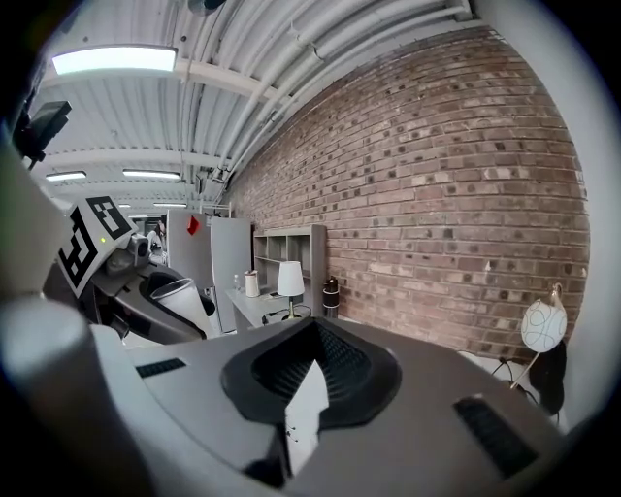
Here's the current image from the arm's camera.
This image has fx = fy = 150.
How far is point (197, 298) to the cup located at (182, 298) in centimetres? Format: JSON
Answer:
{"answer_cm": 1.9}
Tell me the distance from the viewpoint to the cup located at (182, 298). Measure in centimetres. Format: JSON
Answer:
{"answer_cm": 11.7}
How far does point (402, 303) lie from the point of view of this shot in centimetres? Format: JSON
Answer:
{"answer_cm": 61.7}
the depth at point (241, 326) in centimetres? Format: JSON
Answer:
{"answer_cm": 130.8}
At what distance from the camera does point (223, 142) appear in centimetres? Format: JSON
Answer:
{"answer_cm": 192.2}
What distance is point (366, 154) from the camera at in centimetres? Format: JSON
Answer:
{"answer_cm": 71.4}
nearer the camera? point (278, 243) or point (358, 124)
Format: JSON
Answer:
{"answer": "point (358, 124)"}
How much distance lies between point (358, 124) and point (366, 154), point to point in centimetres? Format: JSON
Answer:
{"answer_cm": 23.5}
